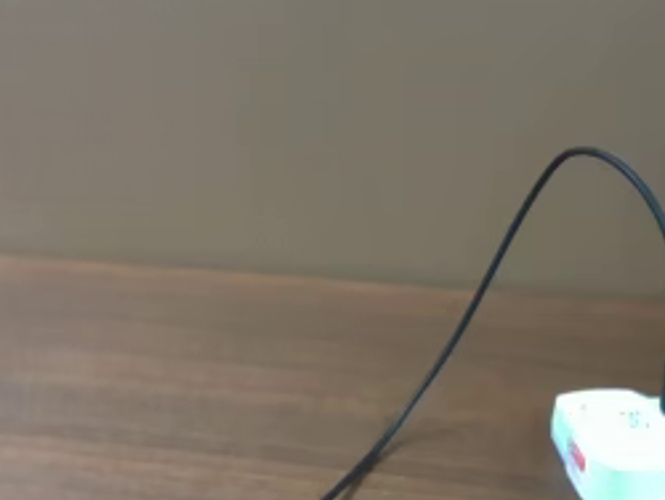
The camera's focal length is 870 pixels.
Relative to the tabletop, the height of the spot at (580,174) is 8.9 centimeters.
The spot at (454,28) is 18.2 centimeters above the tabletop.
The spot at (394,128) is 11.4 centimeters above the tabletop.
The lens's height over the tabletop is 25.7 centimeters.
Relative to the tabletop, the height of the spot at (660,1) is 20.3 centimeters.
